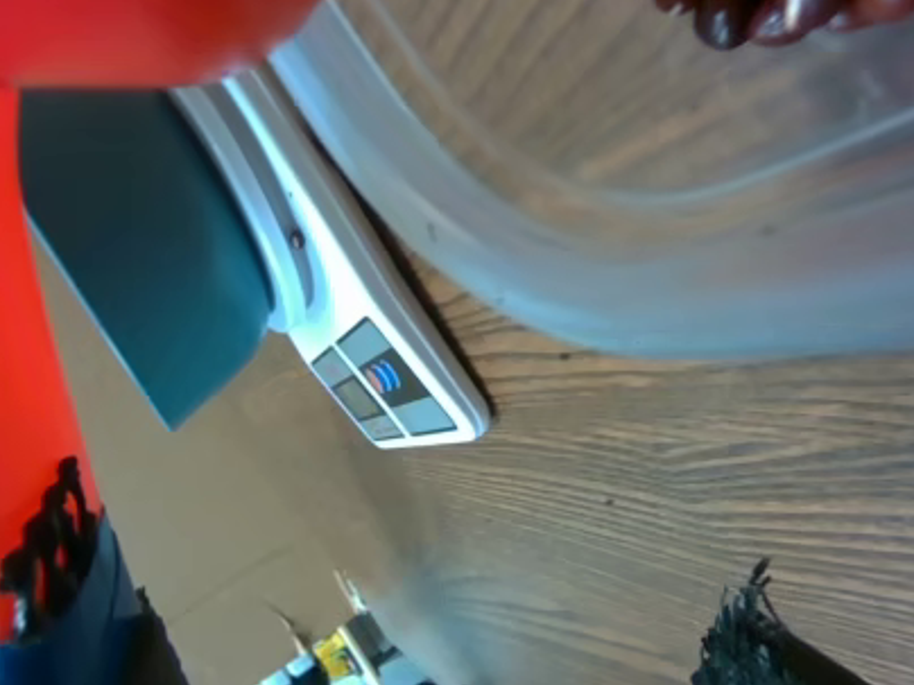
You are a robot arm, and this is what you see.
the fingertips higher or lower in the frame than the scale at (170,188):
lower
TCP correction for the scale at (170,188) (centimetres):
9.3 left / 2.0 up
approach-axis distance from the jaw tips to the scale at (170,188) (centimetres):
18.7
